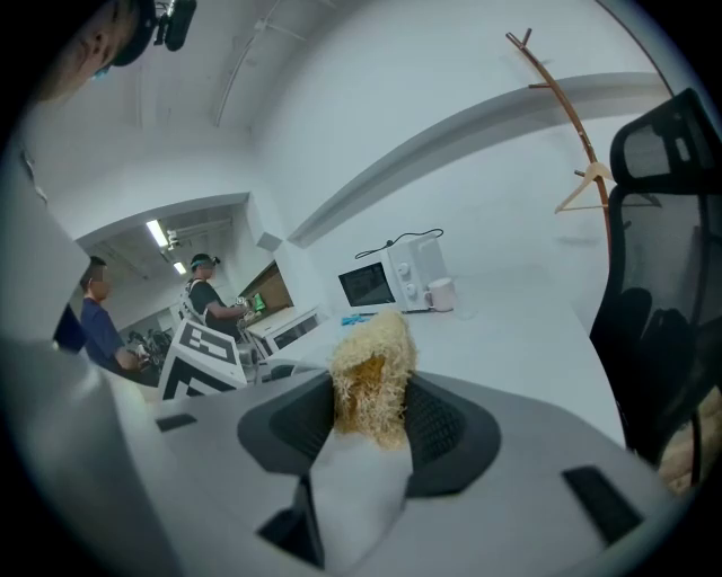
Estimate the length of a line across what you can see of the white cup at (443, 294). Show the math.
Physical span ≈ 9.8 cm
Endpoints: (424, 294), (455, 294)
Span in pixels = 455 - 424 = 31 px
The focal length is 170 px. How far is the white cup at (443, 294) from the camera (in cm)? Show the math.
Depth = focal length * physical span / span in pixels = 170 * 9.8 / 31 = 53.7 cm
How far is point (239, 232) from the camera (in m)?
2.762
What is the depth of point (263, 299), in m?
3.229
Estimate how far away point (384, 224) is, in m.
1.087
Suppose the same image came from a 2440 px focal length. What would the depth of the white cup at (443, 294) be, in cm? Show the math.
Depth = focal length * physical span / span in pixels = 2440 * 9.8 / 31 = 771.4 cm
